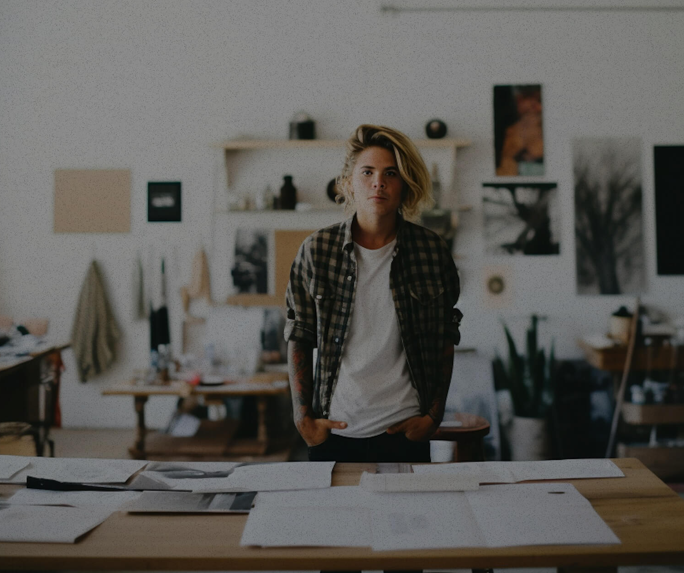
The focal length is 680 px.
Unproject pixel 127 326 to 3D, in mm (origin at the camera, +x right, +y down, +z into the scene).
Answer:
(-1562, 292, 5024)

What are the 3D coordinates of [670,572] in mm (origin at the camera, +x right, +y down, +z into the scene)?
(1368, 1190, 2768)

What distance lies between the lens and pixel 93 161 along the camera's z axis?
5001mm

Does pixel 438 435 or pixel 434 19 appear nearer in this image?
pixel 438 435

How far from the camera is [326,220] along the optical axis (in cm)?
487

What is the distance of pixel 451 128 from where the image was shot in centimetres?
480

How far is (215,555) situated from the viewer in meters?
1.20

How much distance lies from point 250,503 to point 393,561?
0.39 m

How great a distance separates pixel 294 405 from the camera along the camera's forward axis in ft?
6.47

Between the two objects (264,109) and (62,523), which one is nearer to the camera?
(62,523)

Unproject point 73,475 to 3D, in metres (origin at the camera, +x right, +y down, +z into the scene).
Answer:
(-0.64, 0.45, 1.65)

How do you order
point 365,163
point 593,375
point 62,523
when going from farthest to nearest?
point 593,375, point 365,163, point 62,523

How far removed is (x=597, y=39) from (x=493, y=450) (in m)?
2.94

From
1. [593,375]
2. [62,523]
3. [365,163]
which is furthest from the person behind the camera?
[593,375]

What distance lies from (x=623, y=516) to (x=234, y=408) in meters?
3.77

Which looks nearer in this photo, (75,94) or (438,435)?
(438,435)

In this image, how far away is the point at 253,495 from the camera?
1505 millimetres

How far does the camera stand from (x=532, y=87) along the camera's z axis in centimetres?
475

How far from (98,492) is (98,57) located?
13.8 feet

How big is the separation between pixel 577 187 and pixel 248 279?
2.43m

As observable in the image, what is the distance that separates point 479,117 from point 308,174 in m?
1.28

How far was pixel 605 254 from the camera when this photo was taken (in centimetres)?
473

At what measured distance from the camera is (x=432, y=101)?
4.79 meters
